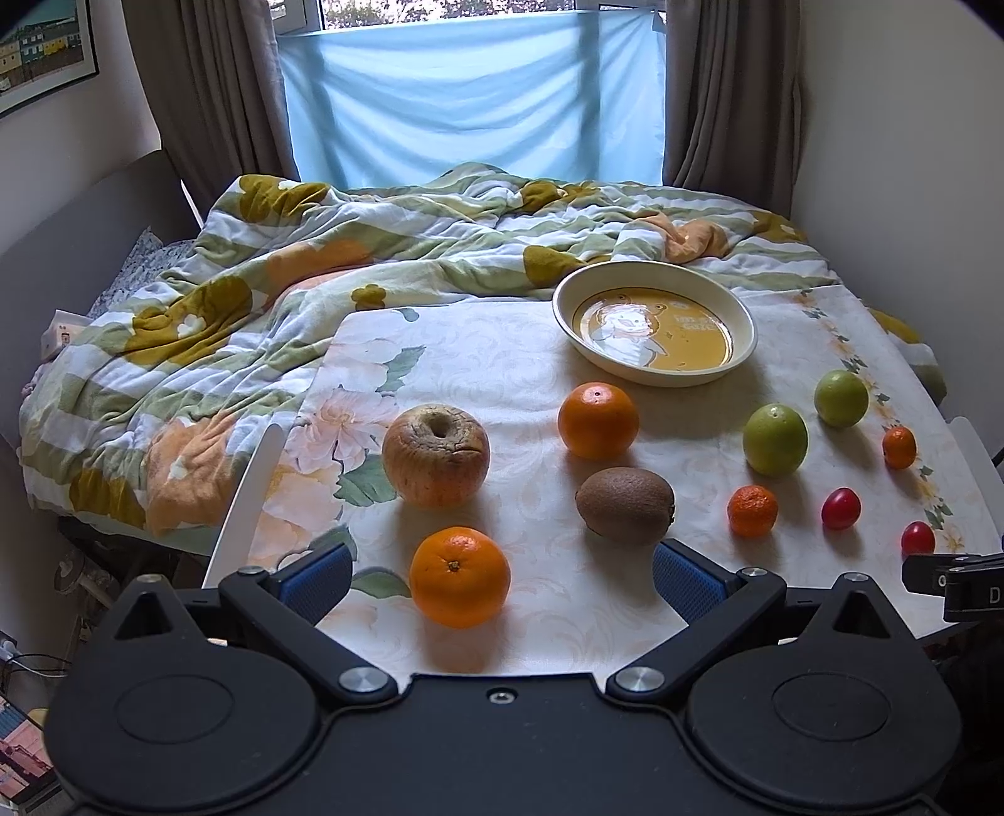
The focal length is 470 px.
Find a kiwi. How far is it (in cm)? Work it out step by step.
Position in the image: (625, 504)
Opposite edges: (576, 505), (674, 505)
Size in the image = 674 − 576 = 98 px
Real size ≈ 6.0 cm
Depth = focal length × real size / size in the image = 470 × 6.0 / 98 = 28.8 cm
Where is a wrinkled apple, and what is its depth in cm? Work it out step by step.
Position in the image: (435, 454)
Opposite edges: (381, 456), (489, 456)
Size in the image = 489 − 381 = 108 px
Real size ≈ 6.7 cm
Depth = focal length × real size / size in the image = 470 × 6.7 / 108 = 29.2 cm
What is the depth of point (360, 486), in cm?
33.4
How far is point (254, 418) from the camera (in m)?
0.651
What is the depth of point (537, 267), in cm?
82.1
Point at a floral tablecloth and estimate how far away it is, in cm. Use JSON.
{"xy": [502, 376], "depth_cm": 40.5}
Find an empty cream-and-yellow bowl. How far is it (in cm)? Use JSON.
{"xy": [743, 313], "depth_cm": 40.6}
